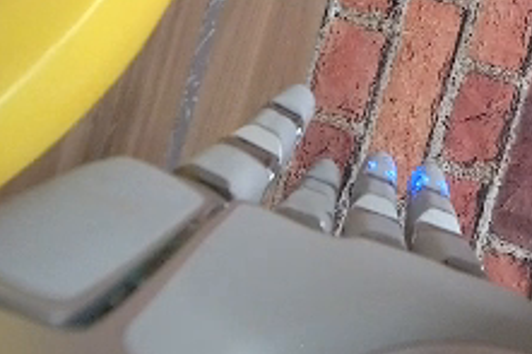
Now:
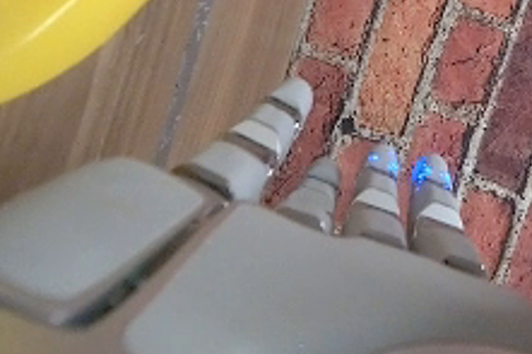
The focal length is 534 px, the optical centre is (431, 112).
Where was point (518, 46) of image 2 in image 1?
[530, 100]
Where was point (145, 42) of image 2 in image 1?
[120, 128]
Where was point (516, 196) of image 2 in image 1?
out of view
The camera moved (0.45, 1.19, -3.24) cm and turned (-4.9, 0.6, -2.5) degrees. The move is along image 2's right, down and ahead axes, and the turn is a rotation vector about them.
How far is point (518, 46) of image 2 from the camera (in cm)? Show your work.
Match in image 1: (530, 100)
Lens distortion: small, but non-square pixels can throw off triangulation
Depth ~ 56.1 cm
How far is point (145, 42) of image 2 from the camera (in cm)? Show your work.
Match in image 1: (120, 128)
Lens distortion: small, but non-square pixels can throw off triangulation
Depth ~ 23.9 cm
